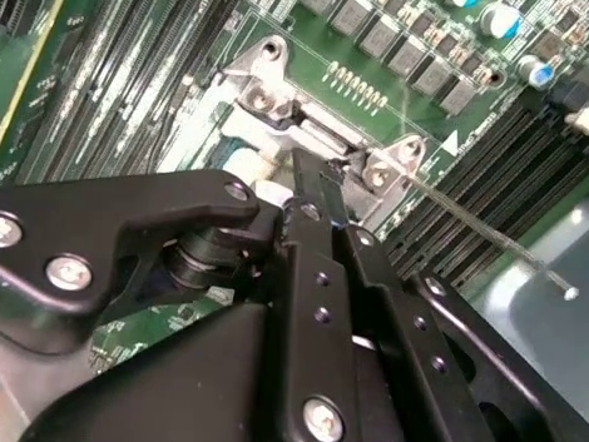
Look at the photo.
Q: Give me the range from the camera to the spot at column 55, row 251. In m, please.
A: 0.069 metres.
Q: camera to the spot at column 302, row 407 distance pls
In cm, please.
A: Estimated at 6.3 centimetres.
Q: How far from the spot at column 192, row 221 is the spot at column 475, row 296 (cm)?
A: Looks like 13.8 centimetres.
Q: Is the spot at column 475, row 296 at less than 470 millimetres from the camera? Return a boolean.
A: true
